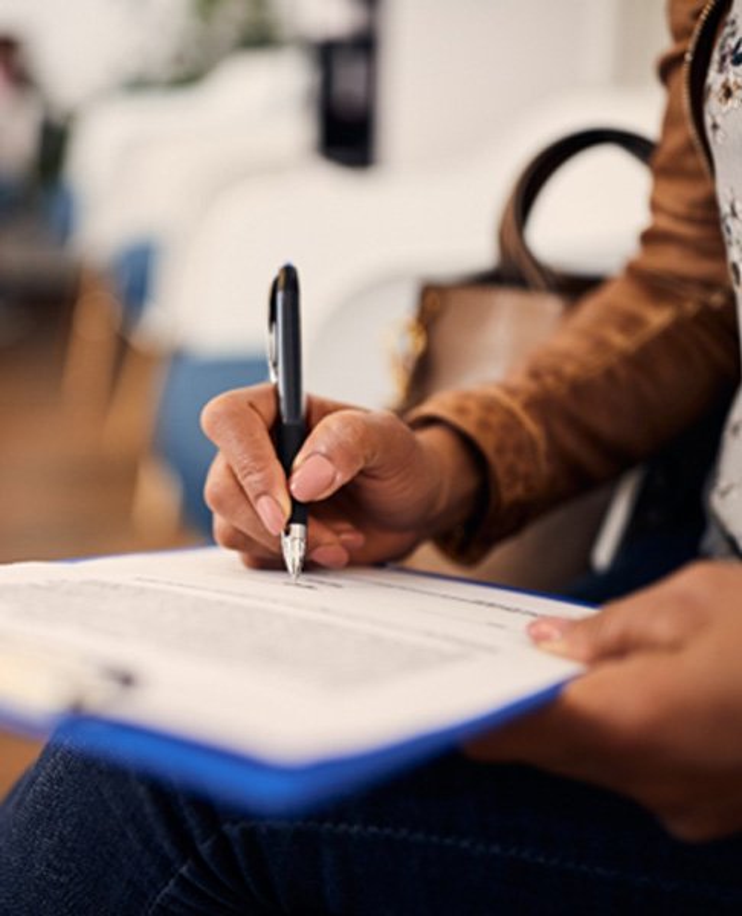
How wide must the gripper open to fit around the black pen at (x=287, y=402)? Round it. Answer: approx. 1 cm
In this picture, how far from the camera is the pen clip? Round it. Answer: approx. 94 cm
Tell me how long the pen clip is, end to end. Round it. Answer: approx. 5 cm
What does the black pen at (x=287, y=402) measure lengthwise? Round it. Answer: approx. 14 cm
Camera distance of the black pen at (x=287, y=402)? Round it. Answer: approx. 91 cm
